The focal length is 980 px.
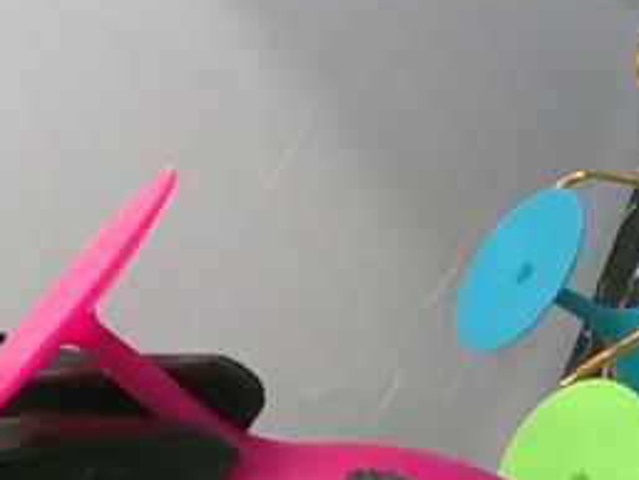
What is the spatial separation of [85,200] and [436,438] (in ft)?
1.272

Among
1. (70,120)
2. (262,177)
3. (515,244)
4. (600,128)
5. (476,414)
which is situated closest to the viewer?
(515,244)

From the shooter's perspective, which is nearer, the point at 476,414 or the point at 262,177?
the point at 262,177

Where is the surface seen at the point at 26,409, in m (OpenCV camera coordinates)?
(-0.068, 0.039, 0.219)

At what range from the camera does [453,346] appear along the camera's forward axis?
935 mm

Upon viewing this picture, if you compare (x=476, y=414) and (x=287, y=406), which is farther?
(x=476, y=414)

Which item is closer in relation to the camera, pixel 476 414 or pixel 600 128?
pixel 476 414

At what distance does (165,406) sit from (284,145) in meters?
0.701

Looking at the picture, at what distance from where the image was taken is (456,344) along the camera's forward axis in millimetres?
936

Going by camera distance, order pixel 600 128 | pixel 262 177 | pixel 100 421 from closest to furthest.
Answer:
pixel 100 421 → pixel 262 177 → pixel 600 128

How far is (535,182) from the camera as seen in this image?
3.256 feet

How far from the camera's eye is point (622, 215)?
994mm

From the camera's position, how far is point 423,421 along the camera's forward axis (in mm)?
913

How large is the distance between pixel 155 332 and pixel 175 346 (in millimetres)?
22

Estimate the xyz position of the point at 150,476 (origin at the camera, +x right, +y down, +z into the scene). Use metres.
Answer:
(-0.036, 0.050, 0.203)

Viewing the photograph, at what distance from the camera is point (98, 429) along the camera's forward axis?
20.2 centimetres

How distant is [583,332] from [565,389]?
61.0 cm

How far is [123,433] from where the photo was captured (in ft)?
0.653

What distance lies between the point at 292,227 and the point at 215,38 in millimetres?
176

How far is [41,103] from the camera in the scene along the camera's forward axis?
0.806 meters

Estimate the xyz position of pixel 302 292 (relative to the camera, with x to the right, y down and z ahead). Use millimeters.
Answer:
(-17, 47, 880)

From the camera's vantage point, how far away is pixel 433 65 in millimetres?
961

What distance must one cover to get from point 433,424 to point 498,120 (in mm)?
295
